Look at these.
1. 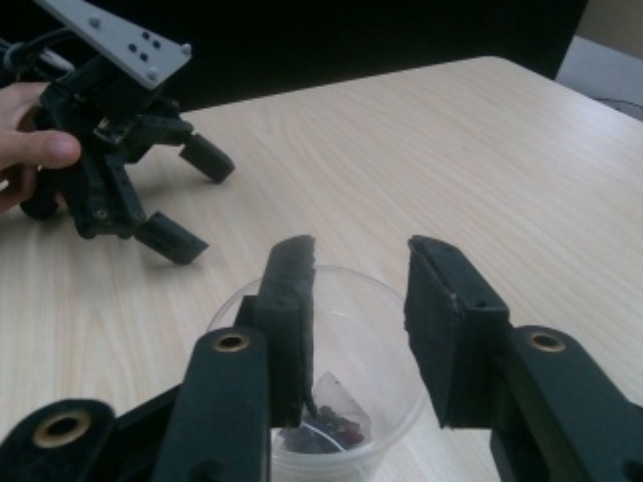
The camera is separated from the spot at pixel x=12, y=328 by 9.9 inches.
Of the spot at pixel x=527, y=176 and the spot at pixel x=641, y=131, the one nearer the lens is the spot at pixel x=527, y=176.
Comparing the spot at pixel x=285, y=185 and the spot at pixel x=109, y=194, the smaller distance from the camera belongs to the spot at pixel x=109, y=194.
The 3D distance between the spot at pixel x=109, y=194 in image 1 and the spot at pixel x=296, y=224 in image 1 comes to 4.9 inches.
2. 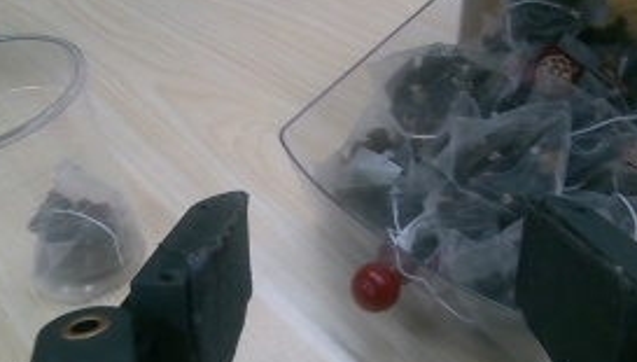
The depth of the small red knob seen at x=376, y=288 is 6.8 inches.
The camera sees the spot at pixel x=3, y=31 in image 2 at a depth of 15.6 inches.
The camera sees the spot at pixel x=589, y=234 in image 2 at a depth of 3.1 inches.
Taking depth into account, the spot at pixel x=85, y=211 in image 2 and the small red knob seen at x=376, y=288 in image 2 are 4.4 inches apart.
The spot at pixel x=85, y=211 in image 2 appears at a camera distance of 7.5 inches.
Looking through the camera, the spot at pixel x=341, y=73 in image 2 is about 12.7 inches away.
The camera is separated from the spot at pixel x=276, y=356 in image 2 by 7.7 inches.
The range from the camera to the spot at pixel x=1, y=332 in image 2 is 8.4 inches.
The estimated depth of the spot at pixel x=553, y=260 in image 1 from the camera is 11.6 inches.
